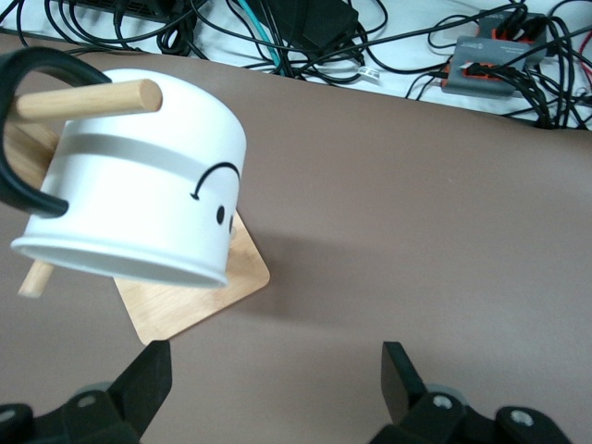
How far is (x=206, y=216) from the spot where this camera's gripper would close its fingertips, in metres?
0.07

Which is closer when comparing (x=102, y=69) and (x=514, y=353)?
(x=514, y=353)

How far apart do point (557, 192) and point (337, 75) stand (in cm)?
33.1

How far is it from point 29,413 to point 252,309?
0.32 meters

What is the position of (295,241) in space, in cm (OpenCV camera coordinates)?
(-0.4, 1.9, 43.6)

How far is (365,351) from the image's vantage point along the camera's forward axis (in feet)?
1.33

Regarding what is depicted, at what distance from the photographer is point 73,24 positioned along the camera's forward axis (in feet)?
1.69

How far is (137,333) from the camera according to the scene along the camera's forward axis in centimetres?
40.4

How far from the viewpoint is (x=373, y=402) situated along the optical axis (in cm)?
39.1

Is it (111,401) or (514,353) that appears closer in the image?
(111,401)

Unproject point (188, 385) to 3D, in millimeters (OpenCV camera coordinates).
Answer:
(-122, 175, 392)

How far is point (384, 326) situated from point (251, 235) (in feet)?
0.62

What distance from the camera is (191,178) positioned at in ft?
0.52

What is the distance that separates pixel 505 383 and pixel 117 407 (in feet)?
1.40

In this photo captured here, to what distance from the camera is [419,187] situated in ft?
1.50

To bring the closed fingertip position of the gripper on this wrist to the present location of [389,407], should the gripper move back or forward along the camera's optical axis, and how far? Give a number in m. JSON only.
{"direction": "back", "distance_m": 0.027}

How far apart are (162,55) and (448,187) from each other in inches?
16.81

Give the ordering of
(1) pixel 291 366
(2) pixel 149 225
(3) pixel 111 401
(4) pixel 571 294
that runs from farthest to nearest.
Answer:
(4) pixel 571 294 → (1) pixel 291 366 → (2) pixel 149 225 → (3) pixel 111 401

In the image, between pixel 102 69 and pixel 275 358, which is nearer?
pixel 275 358

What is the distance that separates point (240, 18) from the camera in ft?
1.73

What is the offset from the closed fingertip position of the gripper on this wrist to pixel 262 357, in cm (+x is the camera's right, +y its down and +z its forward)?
(-3.1, 8.5, 23.7)

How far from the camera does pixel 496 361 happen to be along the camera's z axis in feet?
1.33

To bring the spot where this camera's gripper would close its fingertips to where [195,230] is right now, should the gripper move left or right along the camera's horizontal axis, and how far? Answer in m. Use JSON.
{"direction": "left", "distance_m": 0.036}

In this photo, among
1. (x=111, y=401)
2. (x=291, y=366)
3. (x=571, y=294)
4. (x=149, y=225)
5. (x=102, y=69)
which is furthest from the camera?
(x=102, y=69)

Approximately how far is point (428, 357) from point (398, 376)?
0.32 metres

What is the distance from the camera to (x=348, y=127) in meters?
0.48

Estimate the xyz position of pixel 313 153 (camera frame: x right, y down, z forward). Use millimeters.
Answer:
(18, -94, 465)
